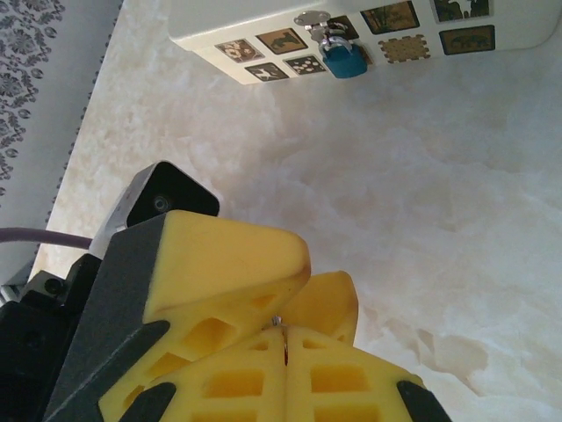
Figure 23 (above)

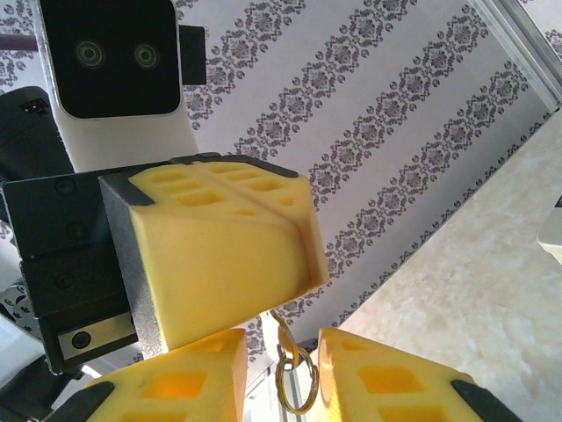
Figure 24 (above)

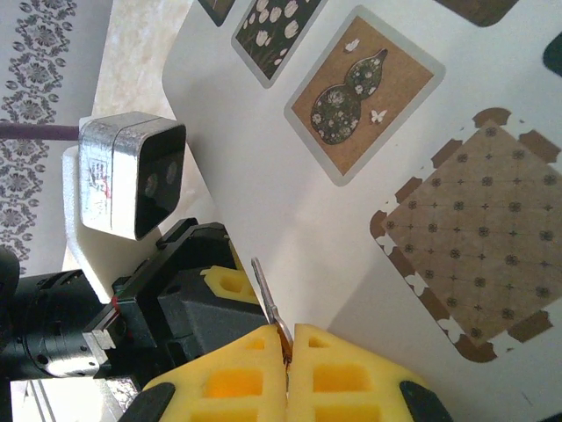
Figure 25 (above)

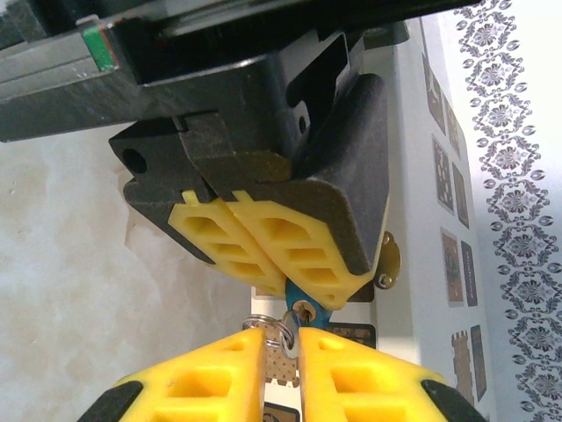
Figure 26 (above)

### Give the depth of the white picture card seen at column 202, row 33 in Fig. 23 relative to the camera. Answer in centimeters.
Depth: 23.9 centimeters.

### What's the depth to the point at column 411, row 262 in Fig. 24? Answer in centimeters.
Roughly 62.6 centimeters from the viewpoint.

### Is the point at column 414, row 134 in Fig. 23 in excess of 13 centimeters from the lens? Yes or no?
Yes

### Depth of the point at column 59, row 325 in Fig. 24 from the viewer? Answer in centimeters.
11.9 centimeters.

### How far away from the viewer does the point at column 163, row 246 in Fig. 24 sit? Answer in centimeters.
Maybe 7.5 centimeters.

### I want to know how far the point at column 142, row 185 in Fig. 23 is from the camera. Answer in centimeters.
16.4 centimeters or so.

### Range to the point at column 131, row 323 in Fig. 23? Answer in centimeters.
That's 7.2 centimeters.

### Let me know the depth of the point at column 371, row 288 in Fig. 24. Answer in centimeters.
It's about 73.0 centimeters away.

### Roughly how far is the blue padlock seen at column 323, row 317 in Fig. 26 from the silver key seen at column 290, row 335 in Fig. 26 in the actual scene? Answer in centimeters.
I'd say 1.3 centimeters.

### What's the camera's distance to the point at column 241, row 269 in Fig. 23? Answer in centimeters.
Around 8.0 centimeters.

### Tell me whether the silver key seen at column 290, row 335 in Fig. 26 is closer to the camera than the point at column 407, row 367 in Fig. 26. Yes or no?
No

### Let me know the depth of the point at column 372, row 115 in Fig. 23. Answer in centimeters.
Maybe 25.1 centimeters.

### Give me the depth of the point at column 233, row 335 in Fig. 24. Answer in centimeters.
Around 8.4 centimeters.

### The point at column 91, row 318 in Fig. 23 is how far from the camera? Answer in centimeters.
Roughly 8.7 centimeters from the viewpoint.

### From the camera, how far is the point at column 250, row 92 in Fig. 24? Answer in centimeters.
Looks like 61.4 centimeters.

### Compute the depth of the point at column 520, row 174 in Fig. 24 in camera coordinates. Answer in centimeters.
Roughly 56.2 centimeters from the viewpoint.

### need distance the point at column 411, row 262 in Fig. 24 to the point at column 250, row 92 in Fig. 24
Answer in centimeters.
About 42.0 centimeters, straight-line.

